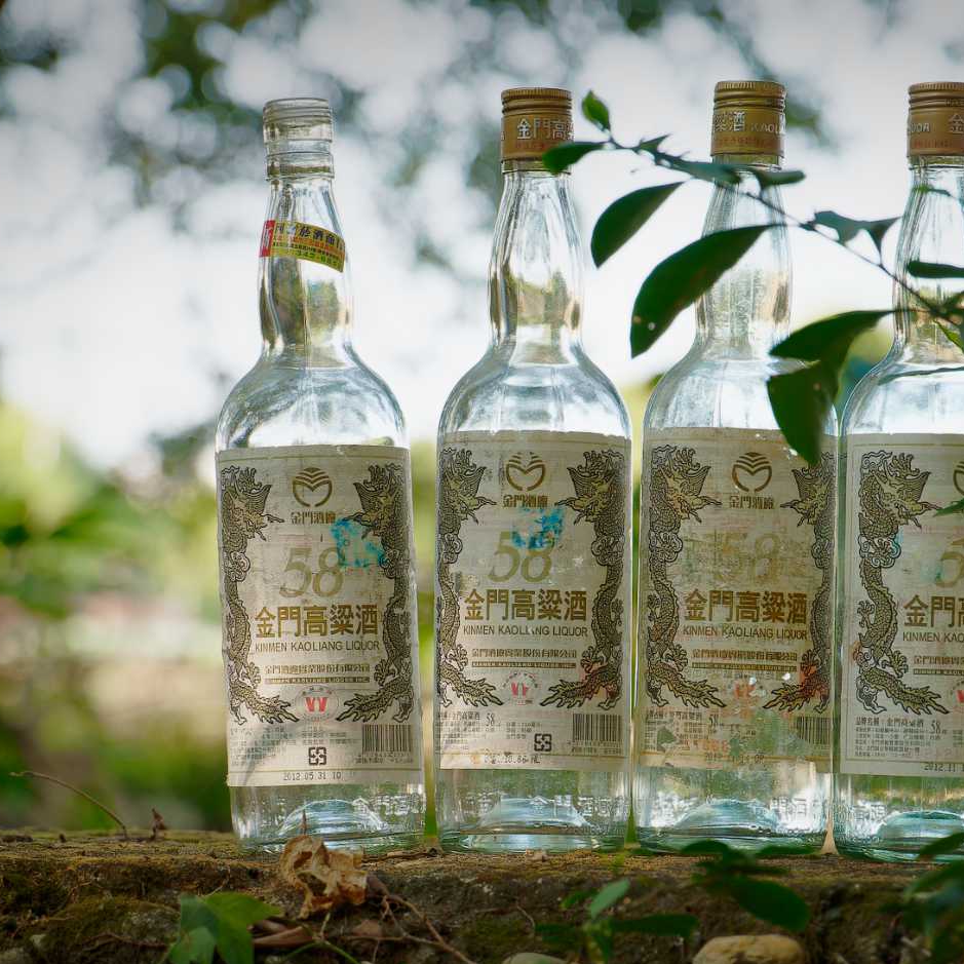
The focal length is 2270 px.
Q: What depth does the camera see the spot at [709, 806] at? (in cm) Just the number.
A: 91.2
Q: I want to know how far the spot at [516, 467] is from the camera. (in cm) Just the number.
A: 88.9
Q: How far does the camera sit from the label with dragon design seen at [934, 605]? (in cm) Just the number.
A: 86.9
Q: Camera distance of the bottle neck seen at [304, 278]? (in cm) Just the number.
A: 95.1
